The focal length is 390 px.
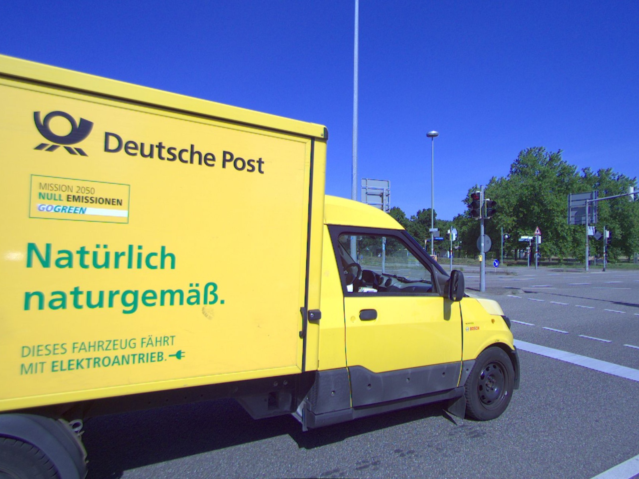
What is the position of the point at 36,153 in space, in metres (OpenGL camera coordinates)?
(-1.27, 0.37, -1.76)

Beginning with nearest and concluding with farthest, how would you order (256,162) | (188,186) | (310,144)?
(188,186)
(256,162)
(310,144)

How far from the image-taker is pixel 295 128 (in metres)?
2.35

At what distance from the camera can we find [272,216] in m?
2.34

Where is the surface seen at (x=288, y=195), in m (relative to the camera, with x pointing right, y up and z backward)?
(-0.19, 0.26, -2.38)

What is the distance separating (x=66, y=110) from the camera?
182 cm

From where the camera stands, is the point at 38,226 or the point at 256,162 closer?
the point at 38,226

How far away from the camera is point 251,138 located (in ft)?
7.41

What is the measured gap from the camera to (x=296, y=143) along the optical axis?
7.83 ft

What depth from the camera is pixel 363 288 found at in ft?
11.2

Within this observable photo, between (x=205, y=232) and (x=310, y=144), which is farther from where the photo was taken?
(x=310, y=144)

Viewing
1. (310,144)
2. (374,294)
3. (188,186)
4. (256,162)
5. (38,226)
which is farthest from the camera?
(374,294)

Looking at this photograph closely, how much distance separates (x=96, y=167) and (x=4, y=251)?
52cm

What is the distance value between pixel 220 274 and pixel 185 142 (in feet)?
2.31

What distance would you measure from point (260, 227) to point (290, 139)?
1.78 feet

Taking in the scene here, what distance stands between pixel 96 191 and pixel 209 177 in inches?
21.7

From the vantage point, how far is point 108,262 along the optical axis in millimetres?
1912

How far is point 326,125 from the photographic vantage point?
2545 millimetres

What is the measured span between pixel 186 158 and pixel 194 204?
236 mm

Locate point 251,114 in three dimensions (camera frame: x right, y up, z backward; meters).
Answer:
(-0.39, 0.68, -2.21)

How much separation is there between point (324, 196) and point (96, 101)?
59.3 inches

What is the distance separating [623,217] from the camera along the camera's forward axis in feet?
187

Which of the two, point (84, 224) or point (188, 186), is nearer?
point (84, 224)
